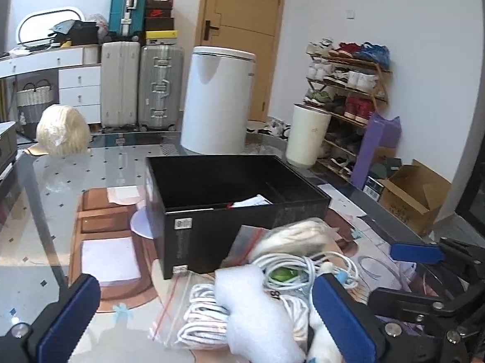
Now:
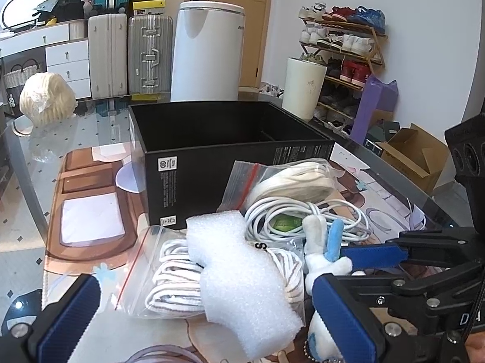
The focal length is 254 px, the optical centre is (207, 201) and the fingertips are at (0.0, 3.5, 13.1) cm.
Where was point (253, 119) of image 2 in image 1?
[259, 173]
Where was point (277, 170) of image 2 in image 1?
[277, 231]
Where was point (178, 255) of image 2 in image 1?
[206, 298]
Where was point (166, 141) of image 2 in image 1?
[178, 191]
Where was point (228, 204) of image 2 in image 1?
[234, 258]
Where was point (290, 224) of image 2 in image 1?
[286, 274]
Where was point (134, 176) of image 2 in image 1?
[148, 222]
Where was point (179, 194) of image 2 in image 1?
[192, 248]
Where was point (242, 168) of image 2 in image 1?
[247, 230]
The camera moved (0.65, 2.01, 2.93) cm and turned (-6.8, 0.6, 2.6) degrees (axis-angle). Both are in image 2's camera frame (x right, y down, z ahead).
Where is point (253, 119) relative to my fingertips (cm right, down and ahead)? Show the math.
Same point in image 1: (259, 173)
Lens distortion: too large to triangulate
Estimated depth: about 30.1 cm
Right of the camera: about 5.7 cm
Down from the camera: about -10.2 cm
From the fingertips = (right, down, depth) - fingertips = (5.7, -10.2, 30.1) - (0.0, 3.5, 13.1) = (5.7, -13.7, 17.0) cm
Would closing now pinch that exact spot? no
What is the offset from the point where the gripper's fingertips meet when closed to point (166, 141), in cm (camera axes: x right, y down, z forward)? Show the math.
Same point in image 1: (178, 191)
Lens distortion: too large to triangulate
Estimated depth: about 27.3 cm
Right of the camera: about -4.5 cm
Down from the camera: about -6.6 cm
From the fingertips = (right, down, depth) - fingertips = (-4.5, -6.6, 27.3) - (0.0, 3.5, 13.1) = (-4.5, -10.1, 14.2) cm
Would closing now pinch that exact spot? no
